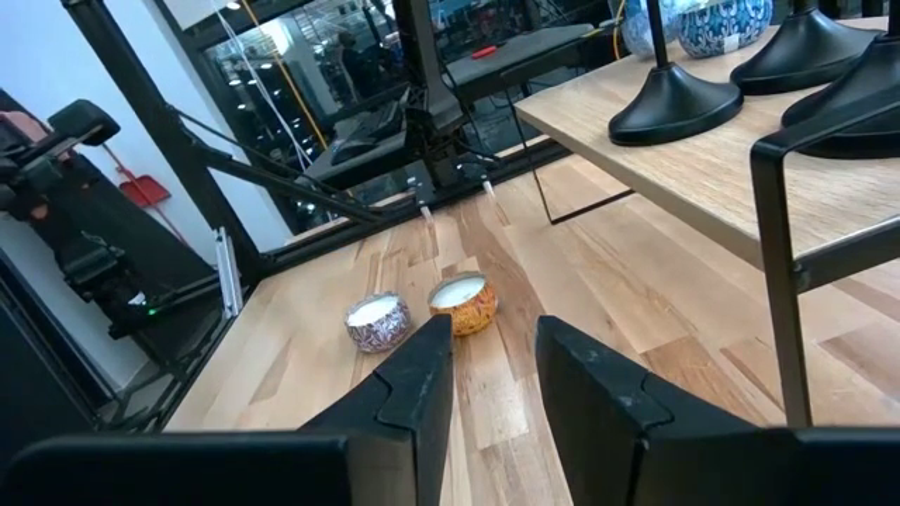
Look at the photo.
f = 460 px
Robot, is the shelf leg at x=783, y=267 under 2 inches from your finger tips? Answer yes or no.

no

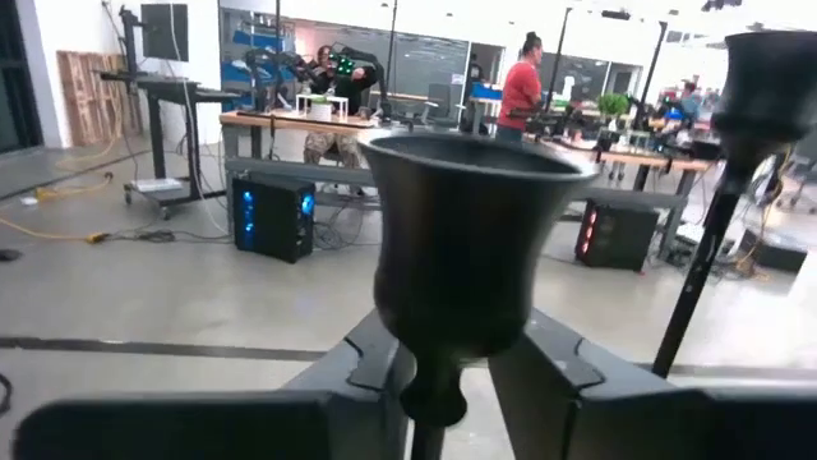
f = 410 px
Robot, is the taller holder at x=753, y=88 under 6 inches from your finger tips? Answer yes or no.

yes

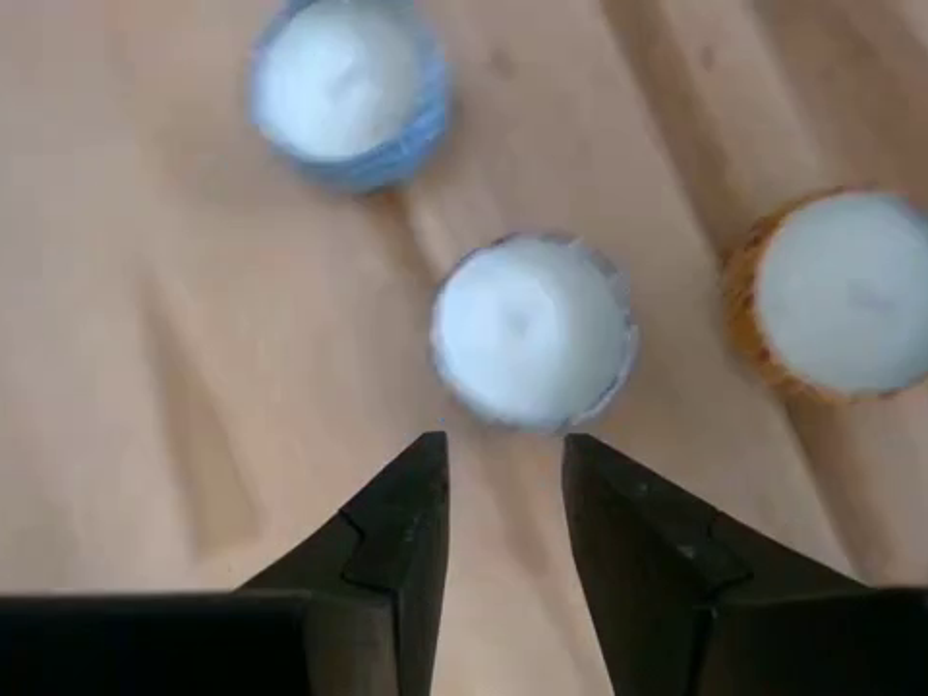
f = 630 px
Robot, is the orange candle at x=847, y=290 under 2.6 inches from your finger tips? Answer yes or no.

no

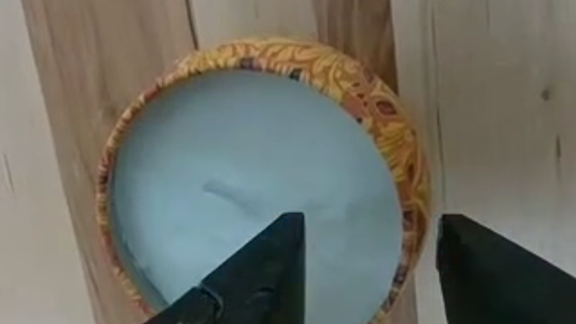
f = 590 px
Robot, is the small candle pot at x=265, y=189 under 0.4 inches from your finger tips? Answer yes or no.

no

